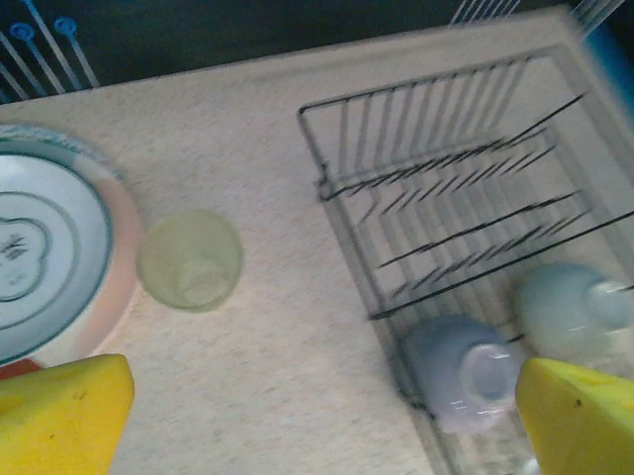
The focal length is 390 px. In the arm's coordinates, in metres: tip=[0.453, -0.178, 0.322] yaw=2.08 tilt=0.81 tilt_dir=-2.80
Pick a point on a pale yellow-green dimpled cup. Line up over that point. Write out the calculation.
Pale yellow-green dimpled cup: pixel (190, 257)
Where the gripper would land: (269, 369)
Error right in the picture ≈ -0.086 m
Error up in the picture ≈ 0.110 m
Picture right, in the arm's axes = (cos(yaw), sin(yaw)) = (cos(2.08), sin(2.08)) = (-0.487, 0.873)
Picture up, in the arm's axes = (-sin(yaw), cos(yaw)) = (-0.873, -0.487)
Move = error right * picture right + error up * picture up = -0.086 * (-0.487, 0.873) + 0.110 * (-0.873, -0.487) = (-0.054, -0.129) m
Goal = tip + move = (0.453, -0.178) + (-0.054, -0.129) = (0.399, -0.307) m
Distance to move = sqrt((-0.054)^2 + (-0.129)^2) = 0.140 m
Already lined up (within 0.02 m)? 0.140 >= 0.02, so no
